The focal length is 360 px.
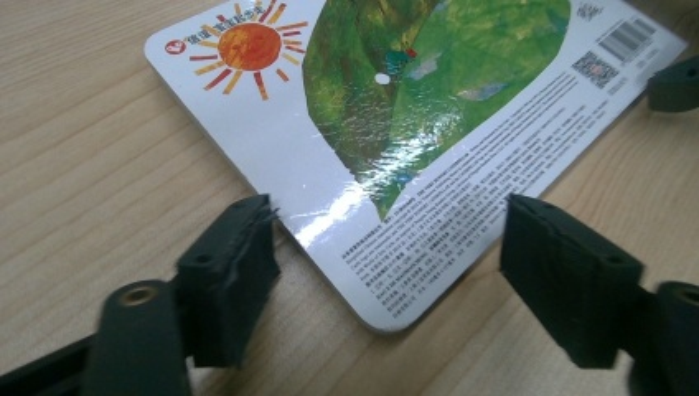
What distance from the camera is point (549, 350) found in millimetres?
108

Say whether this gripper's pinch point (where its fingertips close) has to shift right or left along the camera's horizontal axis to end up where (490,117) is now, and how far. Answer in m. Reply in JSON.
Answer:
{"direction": "right", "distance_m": 0.041}

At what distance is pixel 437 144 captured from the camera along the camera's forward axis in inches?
4.79

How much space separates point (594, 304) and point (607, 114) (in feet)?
0.352

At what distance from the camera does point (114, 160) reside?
11.6 centimetres

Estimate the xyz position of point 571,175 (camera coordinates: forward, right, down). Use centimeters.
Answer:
(13.7, 8.5, -0.9)

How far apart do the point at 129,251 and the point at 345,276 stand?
0.064 m

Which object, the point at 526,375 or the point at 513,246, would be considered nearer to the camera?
the point at 513,246

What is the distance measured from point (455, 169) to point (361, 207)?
0.038 metres

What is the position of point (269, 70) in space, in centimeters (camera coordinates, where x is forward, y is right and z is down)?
(12.5, -2.8, -4.5)

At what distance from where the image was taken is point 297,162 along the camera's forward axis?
10.1 centimetres

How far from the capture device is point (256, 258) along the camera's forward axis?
0.078m

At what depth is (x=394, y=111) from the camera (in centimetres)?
12.5

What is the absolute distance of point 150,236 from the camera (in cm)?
10.7

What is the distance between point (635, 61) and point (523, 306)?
117 millimetres

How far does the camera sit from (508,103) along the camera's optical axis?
13.2 cm

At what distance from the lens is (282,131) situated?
0.104 meters

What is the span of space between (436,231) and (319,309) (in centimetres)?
4.2

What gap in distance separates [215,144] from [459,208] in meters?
0.079

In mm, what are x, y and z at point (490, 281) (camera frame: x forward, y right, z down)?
(115, 45, 27)

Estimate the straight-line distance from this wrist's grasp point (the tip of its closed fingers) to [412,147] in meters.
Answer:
0.028

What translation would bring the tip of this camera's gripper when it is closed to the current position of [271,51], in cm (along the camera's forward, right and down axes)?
(1.5, -3.8, -6.0)

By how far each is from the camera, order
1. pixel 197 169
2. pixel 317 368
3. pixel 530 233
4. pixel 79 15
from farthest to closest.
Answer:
pixel 79 15 → pixel 197 169 → pixel 317 368 → pixel 530 233

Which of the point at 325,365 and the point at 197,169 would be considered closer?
the point at 325,365

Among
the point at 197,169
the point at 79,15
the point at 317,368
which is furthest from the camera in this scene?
the point at 79,15

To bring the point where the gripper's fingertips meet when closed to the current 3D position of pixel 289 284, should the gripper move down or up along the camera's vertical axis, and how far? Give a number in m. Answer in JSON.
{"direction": "down", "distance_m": 0.018}

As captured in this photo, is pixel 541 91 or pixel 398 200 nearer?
pixel 398 200
